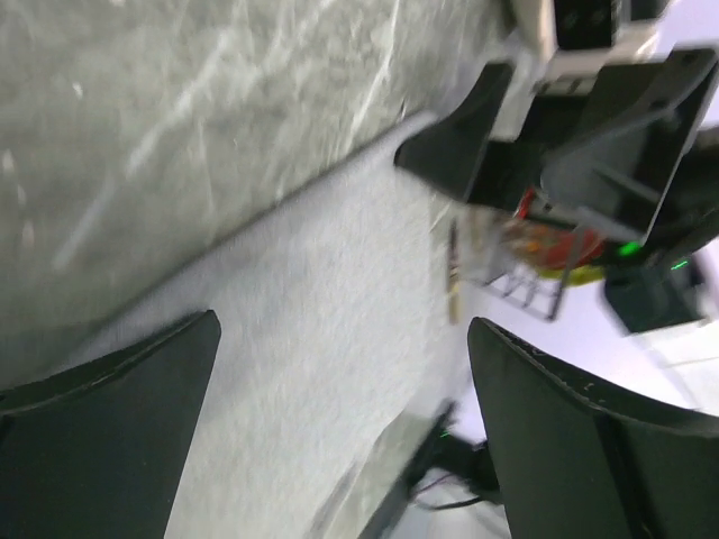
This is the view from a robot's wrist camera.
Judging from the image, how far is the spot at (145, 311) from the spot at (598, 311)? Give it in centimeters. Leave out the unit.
86.2
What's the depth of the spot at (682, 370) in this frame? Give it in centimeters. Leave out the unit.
35.7
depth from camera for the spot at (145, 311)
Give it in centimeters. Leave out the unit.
13.2
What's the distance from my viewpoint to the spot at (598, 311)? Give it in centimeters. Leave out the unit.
82.0
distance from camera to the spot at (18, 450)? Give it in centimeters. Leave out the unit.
6.4
